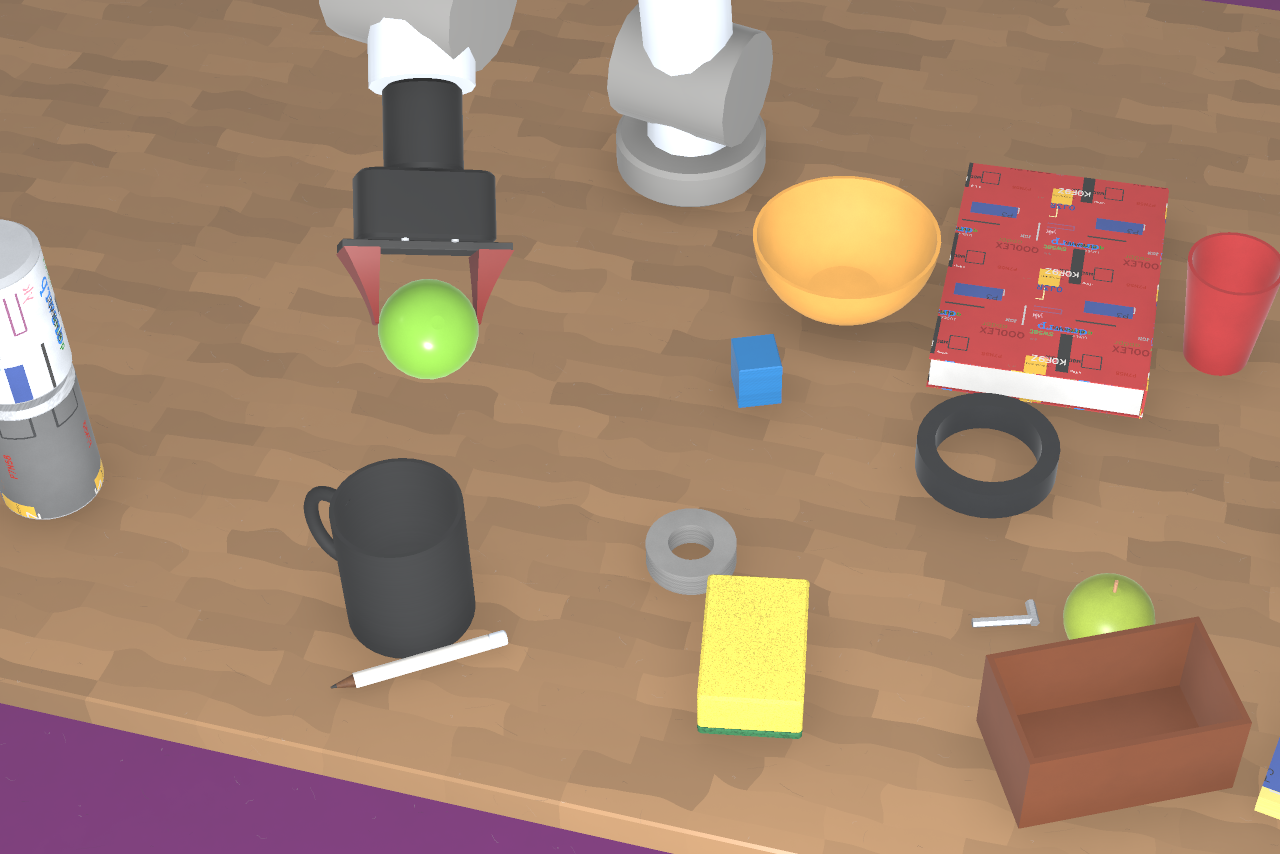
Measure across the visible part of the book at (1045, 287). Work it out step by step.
Actual size ≈ 15.9 cm
Edge pixels: (947, 273), (1156, 303)
Size in the image = √((1156 - 947)² + (303 - 273)²) = 211 px
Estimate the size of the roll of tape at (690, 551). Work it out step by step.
Actual size ≈ 6.2 cm
Edge pixels: (646, 551), (736, 551)
Size in the image = 736 - 646 = 90 px
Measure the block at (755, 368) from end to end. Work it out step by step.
Actual size ≈ 5.2 cm
Edge pixels: (752, 336), (760, 405)
Size in the image = √((760 - 752)² + (405 - 336)²) = 69 px
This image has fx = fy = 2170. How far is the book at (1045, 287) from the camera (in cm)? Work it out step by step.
Depth = focal length × actual size / size in the image = 2170 × 15.9 / 211 = 163.5 cm
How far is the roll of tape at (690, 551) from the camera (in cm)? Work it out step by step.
Depth = focal length × actual size / size in the image = 2170 × 6.2 / 90 = 149.5 cm
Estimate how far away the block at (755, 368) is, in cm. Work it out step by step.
Depth = focal length × actual size / size in the image = 2170 × 5.2 / 69 = 163.5 cm
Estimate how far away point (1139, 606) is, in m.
1.42
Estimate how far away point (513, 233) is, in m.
1.77
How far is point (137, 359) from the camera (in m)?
1.67
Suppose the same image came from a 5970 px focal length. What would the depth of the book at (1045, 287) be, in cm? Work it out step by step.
Depth = focal length × actual size / size in the image = 5970 × 15.9 / 211 = 449.9 cm
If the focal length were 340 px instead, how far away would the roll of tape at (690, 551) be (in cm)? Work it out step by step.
Depth = focal length × actual size / size in the image = 340 × 6.2 / 90 = 23.4 cm
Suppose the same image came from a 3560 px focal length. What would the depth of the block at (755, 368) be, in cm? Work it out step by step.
Depth = focal length × actual size / size in the image = 3560 × 5.2 / 69 = 268.3 cm
